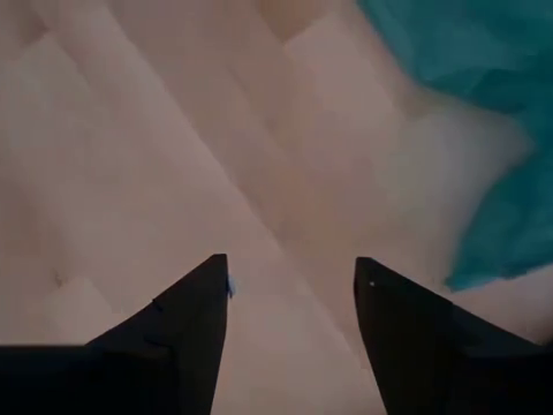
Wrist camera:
<question>Where along the depth axis is the spot at column 361, row 161, counting from the camera?</question>
<answer>I'd say 27.9 cm.</answer>
<question>Please give distance of the spot at column 48, row 142 from the spot at column 9, row 311.</question>
<answer>Approximately 14.6 cm.</answer>
<question>What's the distance to the spot at column 17, row 263 from the camera position?</question>
<answer>Estimated at 29.9 cm.</answer>
<question>Say how far the spot at column 471, row 31 is from the spot at column 17, row 263.</question>
<answer>About 38.7 cm.</answer>
<question>how far away is the spot at column 194, row 55 from the camera in this shot</question>
<answer>Somewhere near 28.6 cm.</answer>
<question>Estimate how far from the lens the spot at column 471, row 31 is.</question>
<answer>24.5 cm or so.</answer>
<question>In this picture, how far from the camera is the spot at column 48, row 142?</question>
<answer>Estimated at 29.7 cm.</answer>
